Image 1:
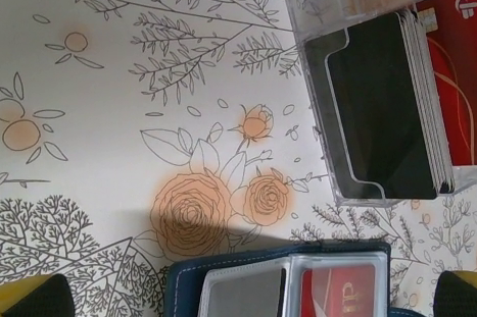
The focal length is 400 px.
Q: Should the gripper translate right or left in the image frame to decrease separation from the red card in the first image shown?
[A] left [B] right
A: B
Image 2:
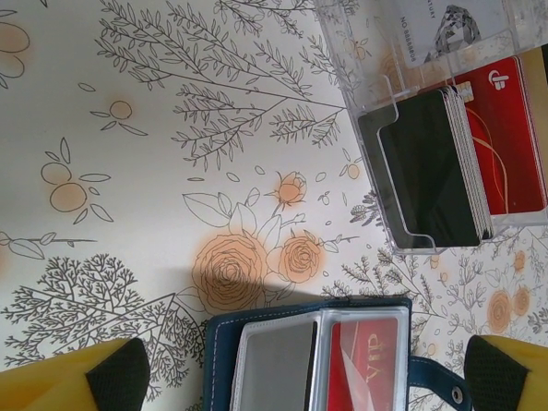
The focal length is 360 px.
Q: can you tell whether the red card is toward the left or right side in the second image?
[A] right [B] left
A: A
